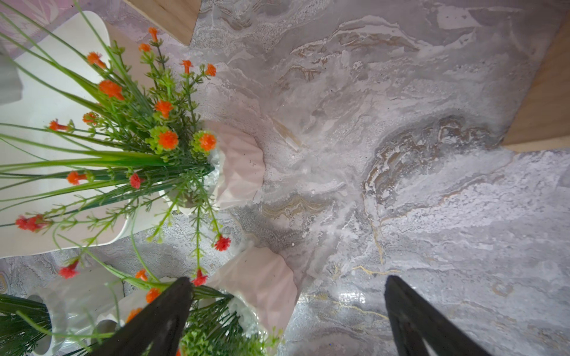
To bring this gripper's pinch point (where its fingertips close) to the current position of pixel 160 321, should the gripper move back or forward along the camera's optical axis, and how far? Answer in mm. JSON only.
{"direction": "back", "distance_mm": 21}

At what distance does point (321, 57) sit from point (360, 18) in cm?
5.2

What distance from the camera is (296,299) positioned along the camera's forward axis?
23.6 cm

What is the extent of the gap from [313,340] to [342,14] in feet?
1.121

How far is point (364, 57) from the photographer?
210 mm

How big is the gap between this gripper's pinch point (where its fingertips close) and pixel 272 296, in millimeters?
107

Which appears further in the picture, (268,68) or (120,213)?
(268,68)

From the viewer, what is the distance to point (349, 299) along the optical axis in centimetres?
21.7

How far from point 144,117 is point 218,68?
6.43 inches

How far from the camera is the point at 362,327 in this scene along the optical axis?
213 mm

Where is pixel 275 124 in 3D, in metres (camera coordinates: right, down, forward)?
(-0.011, -0.056, 0.242)

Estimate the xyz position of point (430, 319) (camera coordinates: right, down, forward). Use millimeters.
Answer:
(50, 46, 68)

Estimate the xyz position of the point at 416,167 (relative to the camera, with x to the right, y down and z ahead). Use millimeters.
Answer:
(129, -6, 196)

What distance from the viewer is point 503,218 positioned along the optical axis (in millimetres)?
176

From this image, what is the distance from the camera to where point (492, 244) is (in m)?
0.178

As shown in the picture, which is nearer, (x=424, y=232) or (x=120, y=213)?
(x=120, y=213)

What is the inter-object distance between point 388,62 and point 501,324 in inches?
9.76

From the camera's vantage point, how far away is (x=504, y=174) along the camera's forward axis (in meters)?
0.175

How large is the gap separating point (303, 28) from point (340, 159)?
147 millimetres

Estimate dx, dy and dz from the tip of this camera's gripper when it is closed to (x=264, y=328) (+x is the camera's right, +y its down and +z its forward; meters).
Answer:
(-0.017, 0.065, 0.066)

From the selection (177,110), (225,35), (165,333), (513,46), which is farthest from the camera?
(225,35)

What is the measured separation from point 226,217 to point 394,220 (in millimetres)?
199

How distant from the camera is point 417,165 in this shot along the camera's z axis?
19.6 centimetres

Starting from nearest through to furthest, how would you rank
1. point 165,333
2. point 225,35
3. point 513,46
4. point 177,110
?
point 165,333, point 177,110, point 513,46, point 225,35

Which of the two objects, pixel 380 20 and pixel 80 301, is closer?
pixel 380 20

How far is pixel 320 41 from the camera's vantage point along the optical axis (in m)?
0.224

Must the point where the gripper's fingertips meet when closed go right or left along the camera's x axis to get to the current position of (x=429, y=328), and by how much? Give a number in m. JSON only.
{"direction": "right", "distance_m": 0.048}
